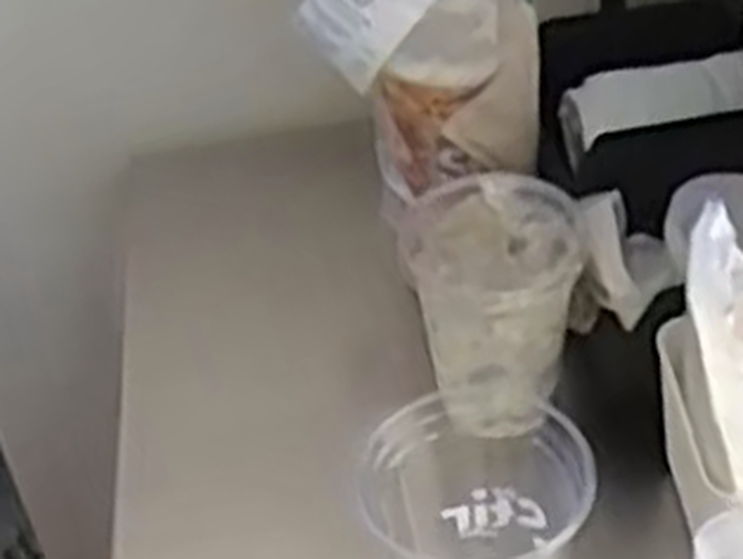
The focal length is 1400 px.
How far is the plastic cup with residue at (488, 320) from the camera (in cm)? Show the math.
Endpoints: (488, 172), (488, 437)
Actual size ~ 14.1 cm
Apparent size = 437 - 172 = 265 px
Distance from the camera = focal length * actual size / apparent size = 1400 * 14.1 / 265 = 74.5 cm
